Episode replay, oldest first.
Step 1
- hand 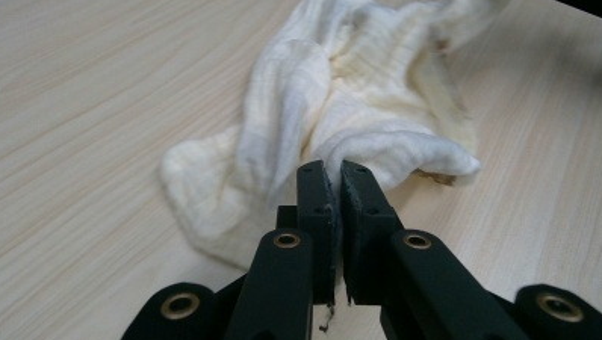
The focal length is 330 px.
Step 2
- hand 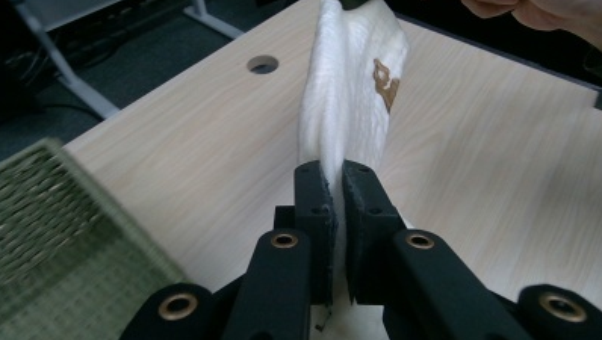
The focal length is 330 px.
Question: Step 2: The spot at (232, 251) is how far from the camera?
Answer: 13 inches.

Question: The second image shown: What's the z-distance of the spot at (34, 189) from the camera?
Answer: 11 inches.

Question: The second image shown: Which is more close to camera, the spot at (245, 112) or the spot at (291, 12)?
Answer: The spot at (245, 112).

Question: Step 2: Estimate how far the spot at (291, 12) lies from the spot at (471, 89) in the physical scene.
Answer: 13 inches.

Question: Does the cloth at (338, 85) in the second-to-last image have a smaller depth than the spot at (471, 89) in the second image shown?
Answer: Yes.

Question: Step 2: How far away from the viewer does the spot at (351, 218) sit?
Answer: 4 inches.

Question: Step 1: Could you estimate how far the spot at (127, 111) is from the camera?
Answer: 8 inches.

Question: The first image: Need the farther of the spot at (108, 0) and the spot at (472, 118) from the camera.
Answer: The spot at (108, 0).

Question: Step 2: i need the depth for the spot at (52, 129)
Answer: 56 inches.

